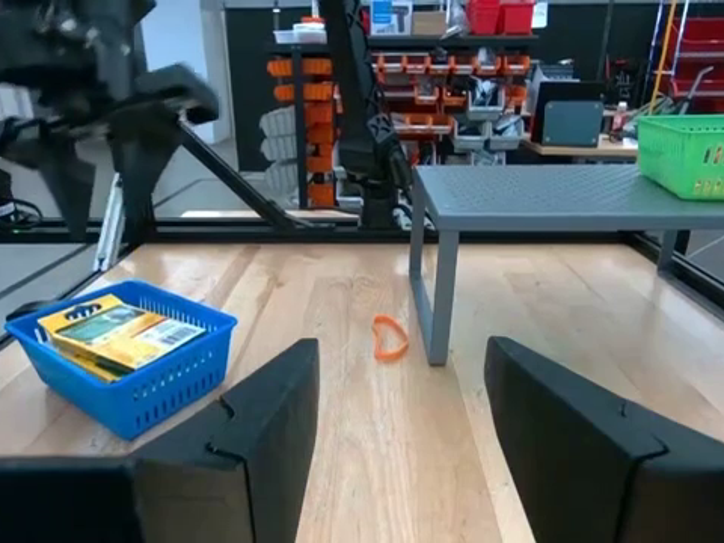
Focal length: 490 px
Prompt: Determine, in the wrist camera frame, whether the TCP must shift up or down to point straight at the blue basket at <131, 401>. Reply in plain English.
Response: Down, in the camera frame.

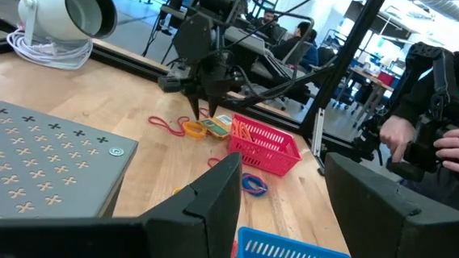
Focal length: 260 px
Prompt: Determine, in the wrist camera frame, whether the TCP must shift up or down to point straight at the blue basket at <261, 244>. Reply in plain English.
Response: Down, in the camera frame.

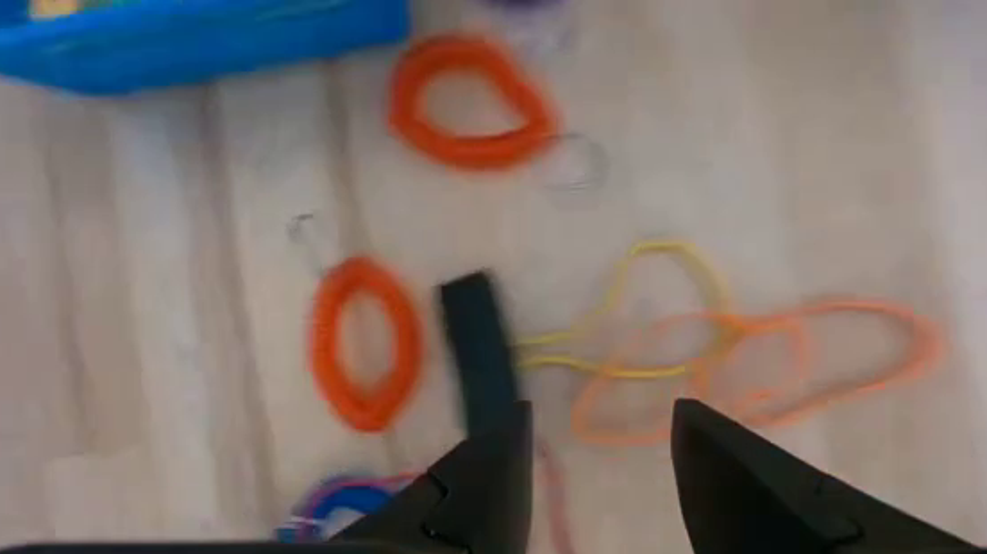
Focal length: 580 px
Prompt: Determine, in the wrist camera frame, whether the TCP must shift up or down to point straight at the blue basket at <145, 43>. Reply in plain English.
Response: Up, in the camera frame.

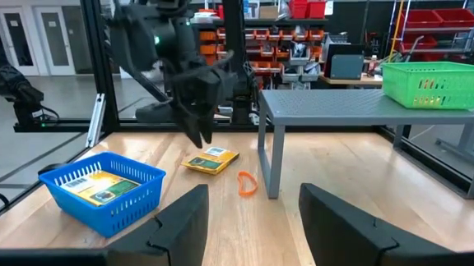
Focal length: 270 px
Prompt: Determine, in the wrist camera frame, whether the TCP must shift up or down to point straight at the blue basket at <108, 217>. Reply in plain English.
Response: Down, in the camera frame.

